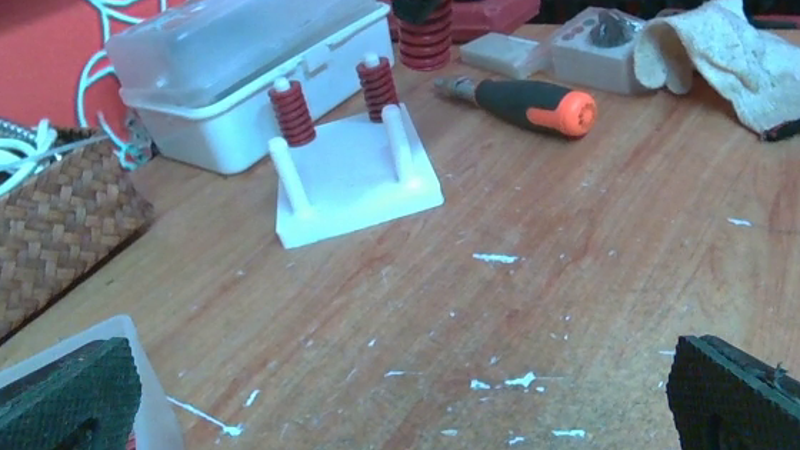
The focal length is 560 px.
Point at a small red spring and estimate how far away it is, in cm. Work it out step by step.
Pixel: (292, 110)
Edge pixels: (281, 78), (302, 143)
Size in pixels = √((302 - 281)² + (143 - 78)²) = 68 px
Actual size ≈ 6.0 cm
Distance = focal length × actual size / size in pixels = 560 × 6.0 / 68 = 49.4 cm
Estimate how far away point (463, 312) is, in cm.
30.8
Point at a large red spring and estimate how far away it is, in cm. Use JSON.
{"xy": [425, 43], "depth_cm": 30.0}
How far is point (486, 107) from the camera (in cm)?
49.1
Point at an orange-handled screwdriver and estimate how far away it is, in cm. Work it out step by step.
Pixel: (533, 105)
Edge pixels: (511, 123), (519, 80)
Size in pixels = √((519 - 511)² + (123 - 80)²) = 44 px
Actual size ≈ 3.6 cm
Distance = focal length × actual size / size in pixels = 560 × 3.6 / 44 = 45.8 cm
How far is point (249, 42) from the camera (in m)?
0.492
